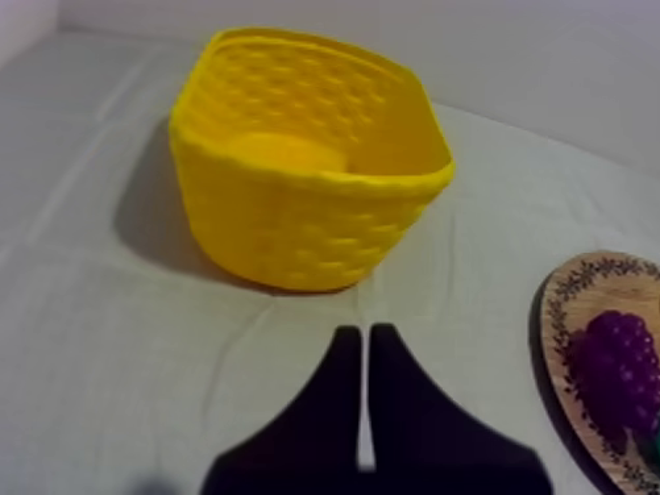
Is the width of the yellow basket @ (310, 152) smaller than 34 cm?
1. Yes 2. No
1.

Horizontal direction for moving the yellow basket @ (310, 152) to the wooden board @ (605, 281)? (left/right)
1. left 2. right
2.

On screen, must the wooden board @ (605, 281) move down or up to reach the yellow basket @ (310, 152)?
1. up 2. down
1.

